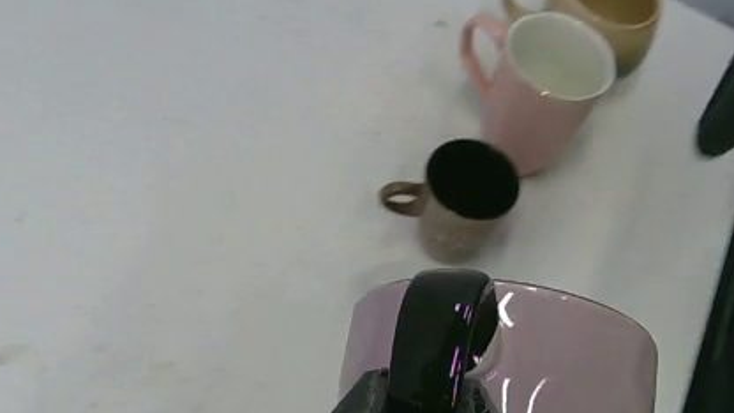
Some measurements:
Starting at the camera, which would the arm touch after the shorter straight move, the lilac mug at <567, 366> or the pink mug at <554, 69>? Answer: the lilac mug
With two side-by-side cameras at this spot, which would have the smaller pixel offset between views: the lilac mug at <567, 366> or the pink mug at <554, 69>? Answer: the pink mug
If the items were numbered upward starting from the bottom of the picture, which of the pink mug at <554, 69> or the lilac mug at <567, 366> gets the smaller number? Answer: the lilac mug
